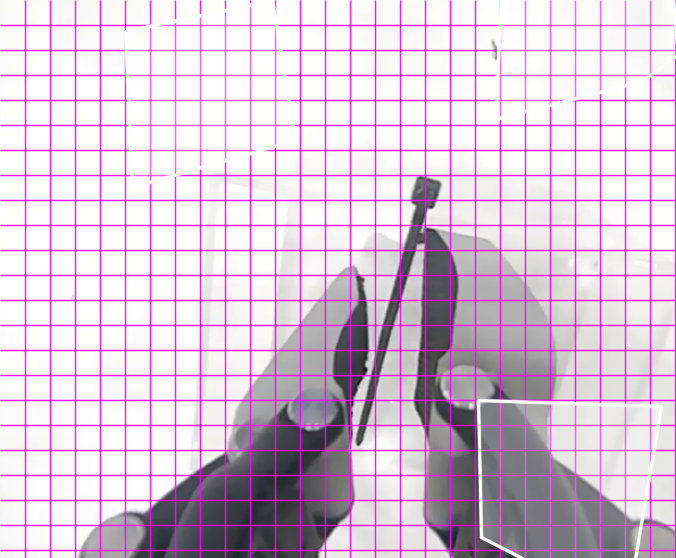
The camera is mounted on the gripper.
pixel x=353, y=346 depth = 10.7 cm.
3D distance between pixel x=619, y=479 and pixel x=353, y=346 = 10.1 cm.
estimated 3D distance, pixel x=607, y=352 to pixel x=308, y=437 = 9.4 cm.
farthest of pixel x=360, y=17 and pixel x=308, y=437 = Pixel x=360, y=17.
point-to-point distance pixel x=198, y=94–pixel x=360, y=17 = 4.8 cm.
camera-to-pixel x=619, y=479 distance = 14.4 cm.
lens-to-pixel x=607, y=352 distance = 13.4 cm.
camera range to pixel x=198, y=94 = 14.6 cm.
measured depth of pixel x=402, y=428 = 15.9 cm.
